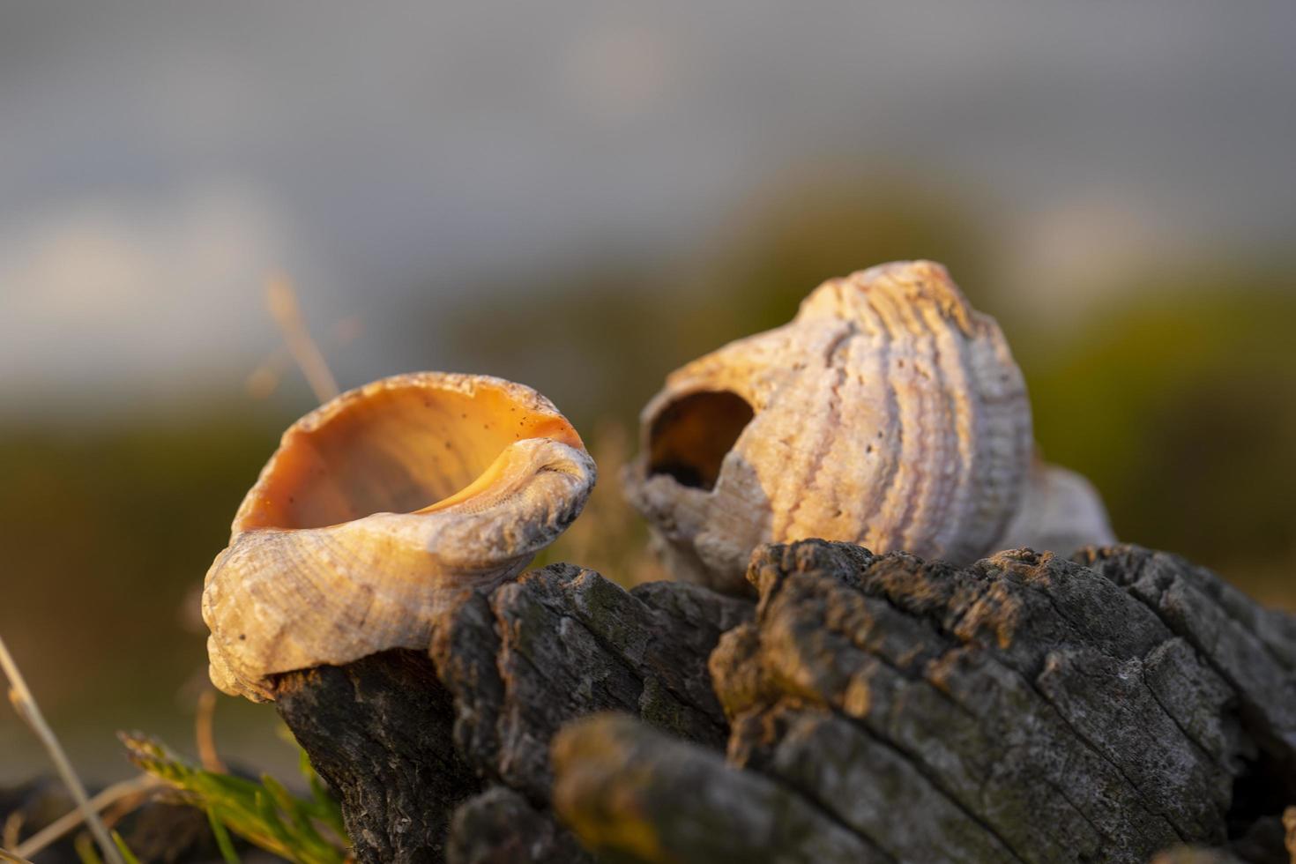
From where the picture was taken, the spiral seashell at pixel (840, 433) is about 191 mm away.
